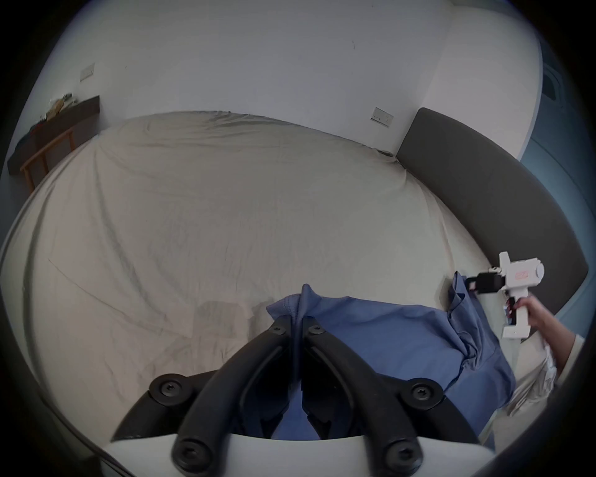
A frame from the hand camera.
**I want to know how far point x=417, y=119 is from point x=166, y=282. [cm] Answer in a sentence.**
The 3D distance between point x=417, y=119 and point x=166, y=282 comes to 155.4 cm.

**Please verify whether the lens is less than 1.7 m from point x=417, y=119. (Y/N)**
Y

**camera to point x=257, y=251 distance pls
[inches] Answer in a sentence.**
Point x=257, y=251 lies at roughly 9.0 in from the camera.

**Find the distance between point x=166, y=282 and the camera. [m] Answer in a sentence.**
In this image, the depth of point x=166, y=282 is roughly 0.159 m.

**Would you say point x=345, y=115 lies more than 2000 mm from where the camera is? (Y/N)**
N

